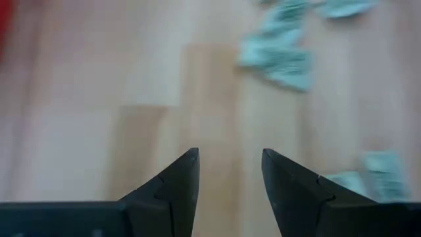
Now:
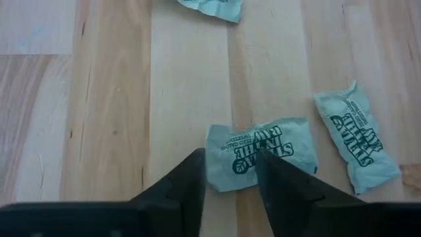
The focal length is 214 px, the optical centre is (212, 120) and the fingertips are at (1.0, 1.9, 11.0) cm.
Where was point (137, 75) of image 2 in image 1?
[230, 127]
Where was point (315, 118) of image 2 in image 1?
[361, 171]
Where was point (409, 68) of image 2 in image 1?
out of view
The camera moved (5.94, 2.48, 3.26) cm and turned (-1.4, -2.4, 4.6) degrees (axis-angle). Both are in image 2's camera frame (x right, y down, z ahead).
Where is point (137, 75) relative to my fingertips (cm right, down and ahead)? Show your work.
In image 1: (230, 127)
Lens distortion: small
Corrected for the turn = (230, 127) rotated by (1.4, 2.4, -4.6) degrees = (239, 120)
Parallax in x = 239 - 137 = 102 px
Pixels from centre = 239 - 212 = 27 px
Depth = (focal length * move right - pixels from centre * move ahead) / parallax = (214 * 5.94 - 27 * 3.26) / 102 = (1271.16 - 88.02) / 102 = 1183.14 / 102 = 11.6 cm
Right of the camera = (x - centre x) * depth / focal length = (137 - 212) * 11.6 / 214 = -4.1 cm
Down from the camera = (y - centre y) * depth / focal length = (75 - 120) * 11.6 / 214 = -2.4 cm
From the fingertips = (right, down, depth) - fingertips = (-4.1, -2.4, 11.6) - (1.0, 1.9, 11.0) = (-5.1, -4.3, 0.6) cm
Between the fingers? no
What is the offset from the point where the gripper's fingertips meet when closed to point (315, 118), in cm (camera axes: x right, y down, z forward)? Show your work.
In image 1: (361, 171)
Lens distortion: small
Corrected for the turn = (361, 171) rotated by (1.4, 2.4, -4.6) degrees = (377, 154)
Parallax in x = 377 - 315 = 62 px
Pixels from centre = 377 - 212 = 165 px
Depth = (focal length * move right - pixels from centre * move ahead) / parallax = (214 * 5.94 - 165 * 3.26) / 62 = (1271.16 - 537.9) / 62 = 733.26 / 62 = 11.8 cm
Right of the camera = (x - centre x) * depth / focal length = (315 - 212) * 11.8 / 214 = 5.7 cm
Down from the camera = (y - centre y) * depth / focal length = (118 - 120) * 11.8 / 214 = -0.1 cm
From the fingertips = (right, down, depth) - fingertips = (5.7, -0.1, 11.8) - (1.0, 1.9, 11.0) = (4.7, -2.0, 0.8) cm
Between the fingers? maybe
